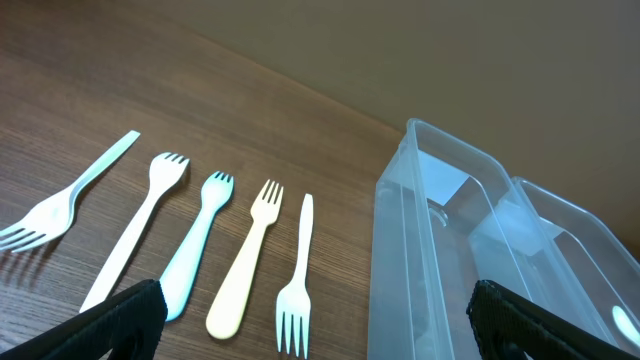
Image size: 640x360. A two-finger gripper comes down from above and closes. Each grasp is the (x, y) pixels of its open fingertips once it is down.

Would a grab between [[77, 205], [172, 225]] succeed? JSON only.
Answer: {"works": false, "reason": "slips"}

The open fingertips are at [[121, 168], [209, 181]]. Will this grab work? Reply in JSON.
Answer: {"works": true}

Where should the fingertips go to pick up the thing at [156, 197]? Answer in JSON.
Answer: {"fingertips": [[133, 176], [190, 191]]}

